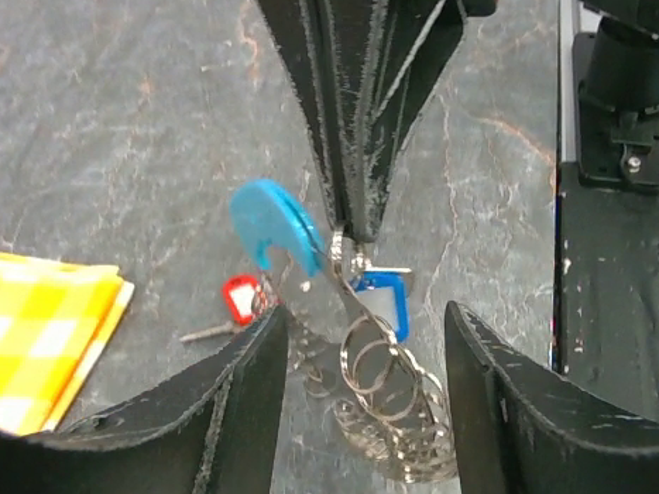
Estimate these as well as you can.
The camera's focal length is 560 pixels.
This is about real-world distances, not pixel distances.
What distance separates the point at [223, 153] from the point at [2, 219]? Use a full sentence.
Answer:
Measured point to point, the point at [223, 153] and the point at [2, 219] are 16.8 centimetres apart.
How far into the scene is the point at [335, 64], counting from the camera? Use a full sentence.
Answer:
From where the picture was taken, the point at [335, 64] is about 14.4 centimetres away.
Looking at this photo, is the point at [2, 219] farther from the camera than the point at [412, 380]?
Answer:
yep
